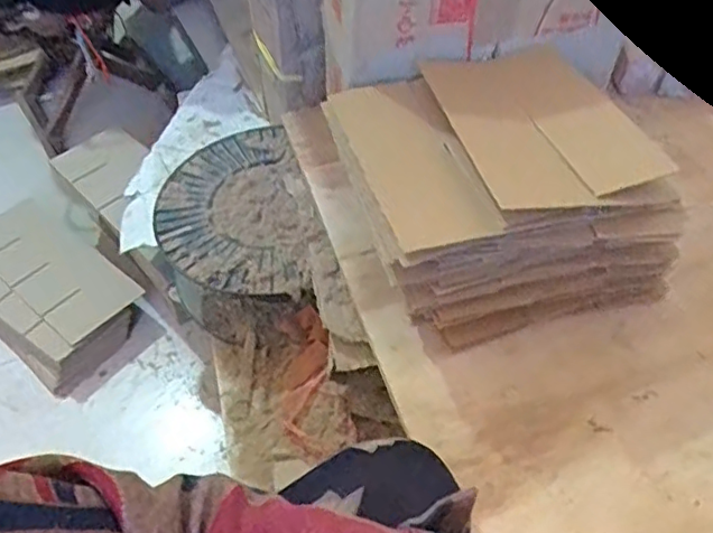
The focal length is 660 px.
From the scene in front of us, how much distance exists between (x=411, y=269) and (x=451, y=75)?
18.6cm

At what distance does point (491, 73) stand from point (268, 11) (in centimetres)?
29.0

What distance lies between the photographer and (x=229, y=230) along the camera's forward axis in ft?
2.293

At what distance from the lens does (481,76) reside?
57.5cm

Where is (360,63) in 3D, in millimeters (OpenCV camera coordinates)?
(4, -182, 596)

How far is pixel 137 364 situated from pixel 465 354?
0.577 metres

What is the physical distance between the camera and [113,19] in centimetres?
128.3

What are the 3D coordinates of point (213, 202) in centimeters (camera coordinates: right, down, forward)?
(-15.7, -7.1, 73.0)

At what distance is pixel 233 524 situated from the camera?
28.0 cm

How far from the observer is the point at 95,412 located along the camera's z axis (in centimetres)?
95.6

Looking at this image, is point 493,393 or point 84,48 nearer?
point 493,393

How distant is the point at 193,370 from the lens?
0.984m

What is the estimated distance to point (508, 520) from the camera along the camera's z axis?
1.618ft

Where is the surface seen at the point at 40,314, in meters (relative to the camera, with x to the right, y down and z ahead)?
(-0.473, 0.071, 0.996)

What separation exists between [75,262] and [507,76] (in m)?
0.715

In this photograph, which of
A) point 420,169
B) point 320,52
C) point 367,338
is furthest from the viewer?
point 320,52

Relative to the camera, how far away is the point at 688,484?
50.9 centimetres

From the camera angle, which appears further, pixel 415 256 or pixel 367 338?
pixel 367 338

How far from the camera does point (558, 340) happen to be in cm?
59.1

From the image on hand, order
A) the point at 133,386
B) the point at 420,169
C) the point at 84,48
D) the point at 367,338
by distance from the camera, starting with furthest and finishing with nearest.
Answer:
the point at 84,48 > the point at 133,386 > the point at 367,338 > the point at 420,169

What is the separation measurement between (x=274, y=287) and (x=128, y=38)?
99.5 centimetres

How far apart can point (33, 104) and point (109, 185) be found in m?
0.443
